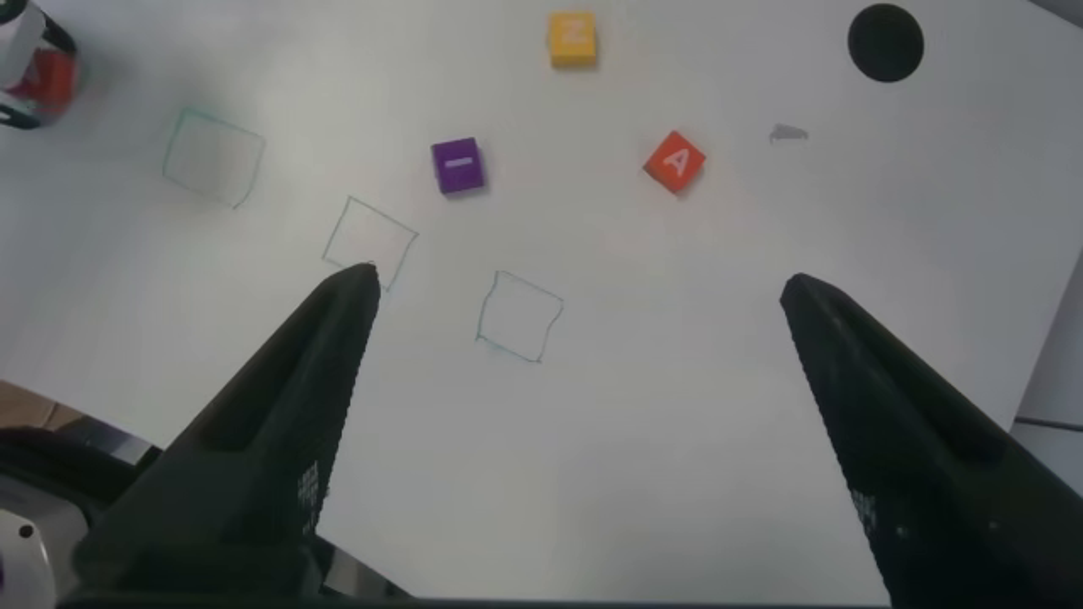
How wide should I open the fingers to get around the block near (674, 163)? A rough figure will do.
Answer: 3 cm
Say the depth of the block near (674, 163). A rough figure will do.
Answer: 37 cm
